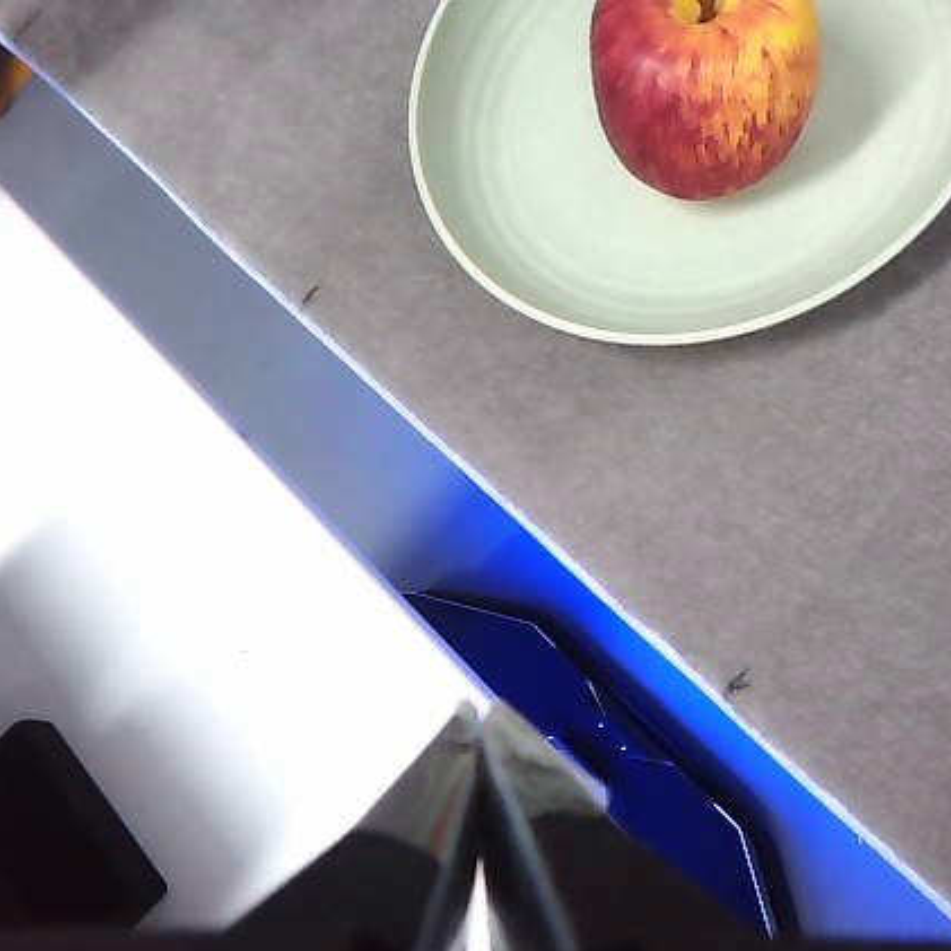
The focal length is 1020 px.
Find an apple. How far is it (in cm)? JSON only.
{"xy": [703, 91], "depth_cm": 29.5}
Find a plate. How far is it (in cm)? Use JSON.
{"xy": [531, 206], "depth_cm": 37.7}
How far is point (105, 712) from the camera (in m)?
0.38
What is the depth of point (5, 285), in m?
0.44
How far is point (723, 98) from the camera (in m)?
0.30
